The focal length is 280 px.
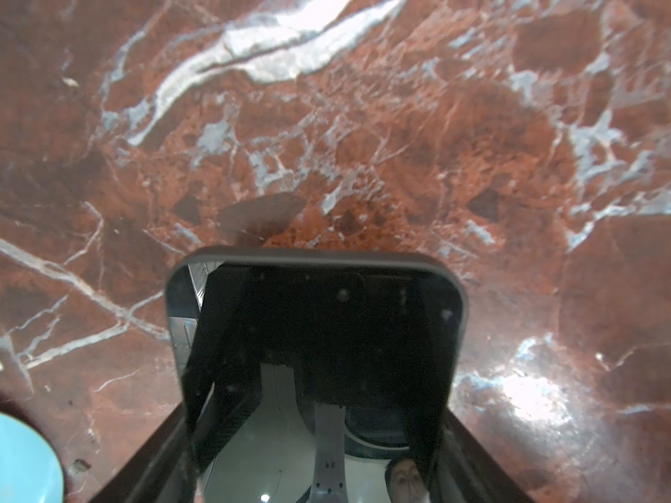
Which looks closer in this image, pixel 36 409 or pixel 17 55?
pixel 17 55

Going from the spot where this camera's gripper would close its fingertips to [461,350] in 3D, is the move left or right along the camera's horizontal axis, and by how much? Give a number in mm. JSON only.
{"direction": "right", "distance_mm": 47}

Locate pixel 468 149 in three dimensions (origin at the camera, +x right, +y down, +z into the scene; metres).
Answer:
(0.036, -0.026, 0.080)

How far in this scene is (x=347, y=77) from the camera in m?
0.077

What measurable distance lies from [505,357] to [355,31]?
100mm

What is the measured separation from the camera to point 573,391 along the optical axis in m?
0.096

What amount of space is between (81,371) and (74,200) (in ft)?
0.199

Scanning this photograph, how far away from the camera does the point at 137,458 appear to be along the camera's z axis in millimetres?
57

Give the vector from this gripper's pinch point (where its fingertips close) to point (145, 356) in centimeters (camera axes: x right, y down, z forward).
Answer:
(-6.2, -1.4, 0.2)

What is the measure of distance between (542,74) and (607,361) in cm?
8.2

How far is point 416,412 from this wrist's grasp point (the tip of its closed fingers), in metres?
0.035

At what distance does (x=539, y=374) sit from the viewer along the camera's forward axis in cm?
9.5

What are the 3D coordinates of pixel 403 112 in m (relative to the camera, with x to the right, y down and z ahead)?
(0.018, -0.036, 0.078)

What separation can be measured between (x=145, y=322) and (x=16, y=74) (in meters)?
0.081

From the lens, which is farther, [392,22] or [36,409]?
[36,409]

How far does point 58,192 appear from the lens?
0.085 meters

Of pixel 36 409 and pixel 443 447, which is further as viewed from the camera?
pixel 36 409

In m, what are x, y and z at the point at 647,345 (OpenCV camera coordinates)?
(0.093, 0.026, 0.092)

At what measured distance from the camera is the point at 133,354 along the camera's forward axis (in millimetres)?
98

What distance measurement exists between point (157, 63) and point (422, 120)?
7.6 centimetres

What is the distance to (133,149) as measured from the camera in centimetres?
8.2

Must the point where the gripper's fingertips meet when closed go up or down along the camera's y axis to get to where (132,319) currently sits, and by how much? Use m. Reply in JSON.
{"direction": "up", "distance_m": 0.028}

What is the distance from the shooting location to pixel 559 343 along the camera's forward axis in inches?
3.63

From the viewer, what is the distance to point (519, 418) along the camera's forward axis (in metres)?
0.099
